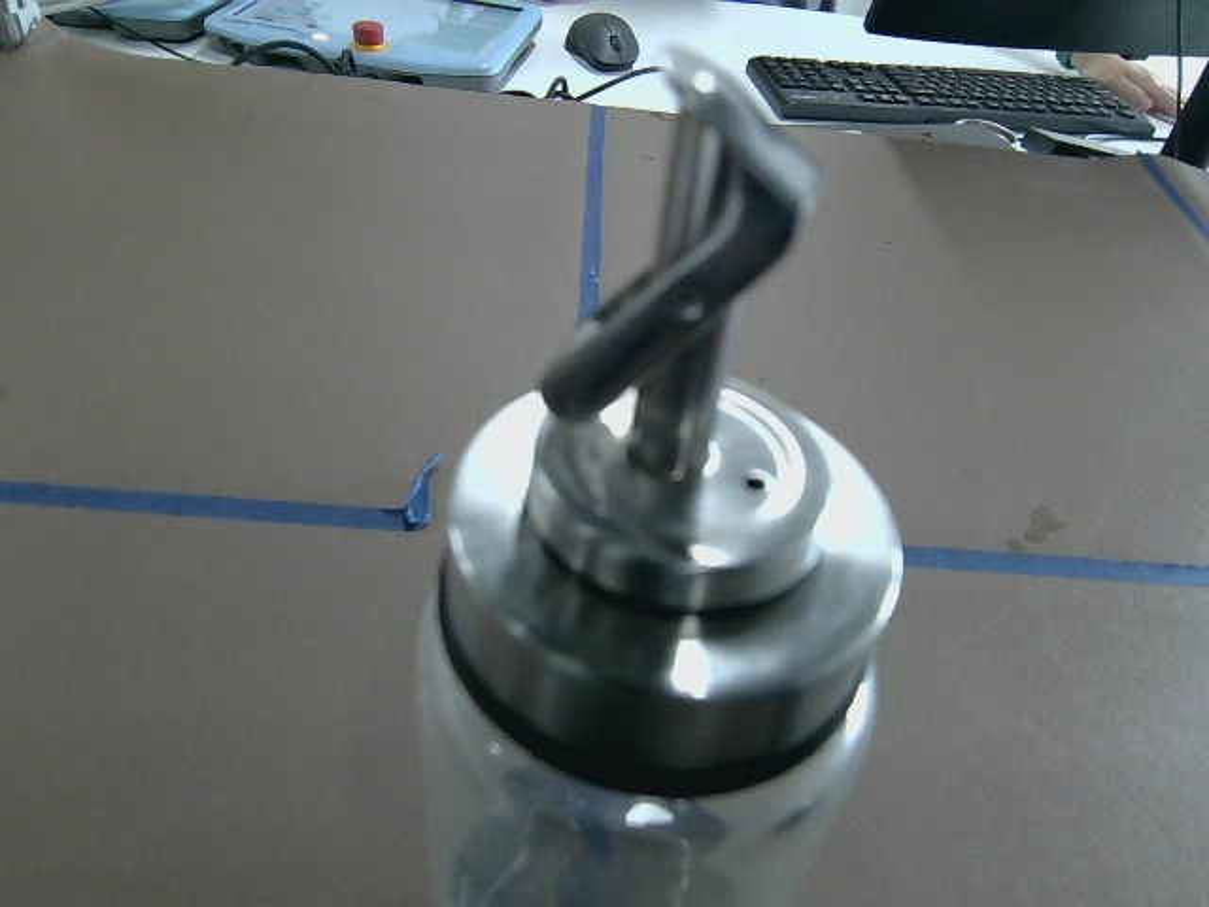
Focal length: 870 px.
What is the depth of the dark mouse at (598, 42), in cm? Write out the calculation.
True size ≈ 8.0 cm
Edges: (565, 42), (637, 42)
Apparent size = 637 − 565 = 72 px
Distance from the camera = focal length × true size / apparent size = 870 × 8.0 / 72 = 96.7 cm
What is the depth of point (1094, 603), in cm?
32.0
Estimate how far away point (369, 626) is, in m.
0.28
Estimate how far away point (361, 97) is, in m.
0.58
